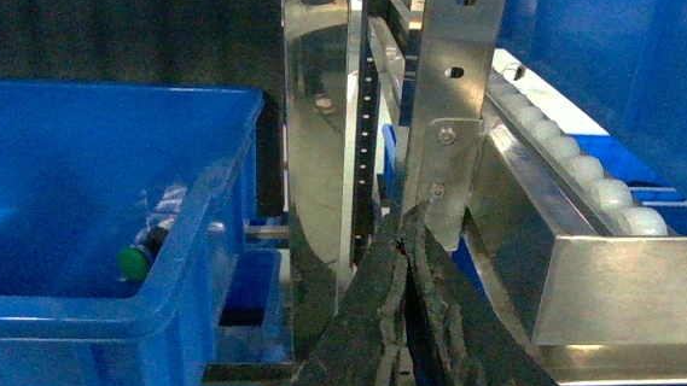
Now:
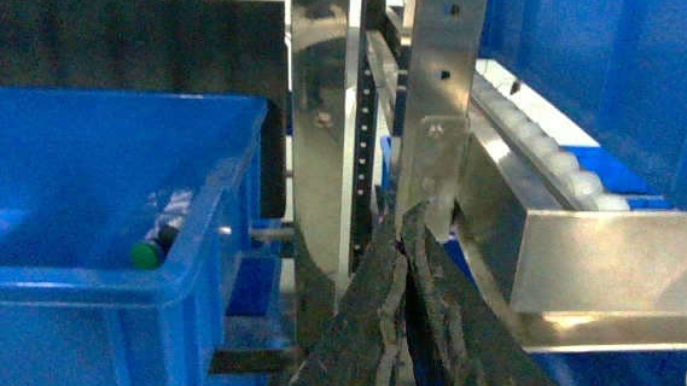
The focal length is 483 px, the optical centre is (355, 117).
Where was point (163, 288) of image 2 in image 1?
[141, 320]
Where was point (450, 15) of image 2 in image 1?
[465, 4]
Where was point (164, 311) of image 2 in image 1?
[144, 344]
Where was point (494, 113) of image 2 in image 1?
[507, 109]
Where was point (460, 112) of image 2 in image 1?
[474, 113]
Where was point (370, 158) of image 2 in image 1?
[372, 147]
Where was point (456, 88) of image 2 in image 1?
[470, 86]
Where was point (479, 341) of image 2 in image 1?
on the gripper
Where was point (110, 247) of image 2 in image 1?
[98, 249]
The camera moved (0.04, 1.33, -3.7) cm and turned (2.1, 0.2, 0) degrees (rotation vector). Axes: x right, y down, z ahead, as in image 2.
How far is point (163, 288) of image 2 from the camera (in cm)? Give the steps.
In image 1: (141, 320)
Lens distortion: small
Without the rotation = (141, 320) rotated by (-2.1, -0.2, 0) degrees = (135, 342)
Parallax in y = 342 - 288 = 54 px
Pixels from centre = 342 - 117 = 225 px
Depth = (focal length · move down - pixels from centre · move ahead) / parallax = (483 · 1.33 - 225 · (-3.7)) / 54 = (642.39 - (-832.5)) / 54 = 1474.89 / 54 = 27.3 cm
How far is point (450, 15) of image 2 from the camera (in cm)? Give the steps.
In image 1: (465, 4)
Lens distortion: small
Without the rotation = (465, 4) rotated by (-2.1, -0.2, 0) degrees = (462, 23)
Parallax in x = 462 - 450 = 12 px
Pixels from centre = 462 - 355 = 107 px
Depth = (focal length · move right - pixels from centre · move ahead) / parallax = (483 · 0.04 - 107 · (-3.7)) / 12 = (19.32 - (-395.9)) / 12 = 415.22 / 12 = 34.6 cm
